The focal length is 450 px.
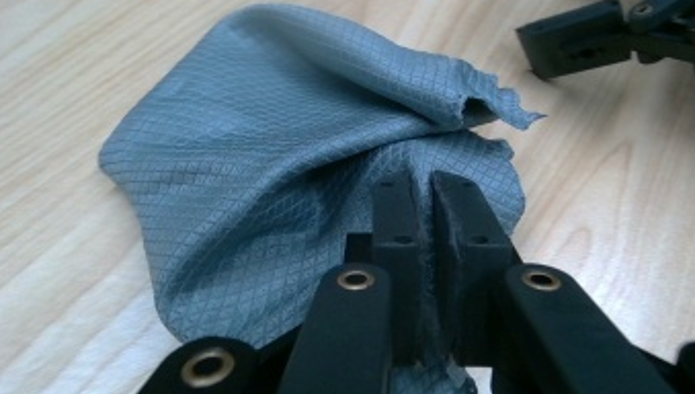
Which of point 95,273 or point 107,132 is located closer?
point 95,273

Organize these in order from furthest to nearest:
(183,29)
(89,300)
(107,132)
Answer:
(183,29), (107,132), (89,300)

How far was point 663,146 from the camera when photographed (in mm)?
172

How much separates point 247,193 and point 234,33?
8.3 centimetres

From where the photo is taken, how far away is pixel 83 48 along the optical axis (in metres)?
0.18

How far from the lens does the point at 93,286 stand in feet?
0.44

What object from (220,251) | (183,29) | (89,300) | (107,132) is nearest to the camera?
(220,251)

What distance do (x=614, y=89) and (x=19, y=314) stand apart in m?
0.23

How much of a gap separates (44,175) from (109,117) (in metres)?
0.03

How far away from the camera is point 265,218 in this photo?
0.12 meters

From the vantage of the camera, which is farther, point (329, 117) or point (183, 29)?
point (183, 29)

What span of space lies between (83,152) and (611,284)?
0.597 feet

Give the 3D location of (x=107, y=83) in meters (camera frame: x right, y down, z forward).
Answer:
(-0.088, -0.042, 0.169)

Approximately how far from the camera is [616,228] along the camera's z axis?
152mm

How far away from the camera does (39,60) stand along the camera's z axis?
17.2cm

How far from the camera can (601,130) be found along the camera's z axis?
0.17m

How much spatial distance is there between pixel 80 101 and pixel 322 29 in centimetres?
9.6

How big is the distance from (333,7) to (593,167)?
0.425 feet

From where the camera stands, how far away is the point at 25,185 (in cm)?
14.7

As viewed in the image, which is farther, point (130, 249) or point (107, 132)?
point (107, 132)

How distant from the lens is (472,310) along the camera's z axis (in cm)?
7.7

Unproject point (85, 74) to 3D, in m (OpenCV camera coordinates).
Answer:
(-0.097, -0.045, 0.170)

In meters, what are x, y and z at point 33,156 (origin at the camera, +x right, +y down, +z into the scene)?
(-0.103, -0.013, 0.152)
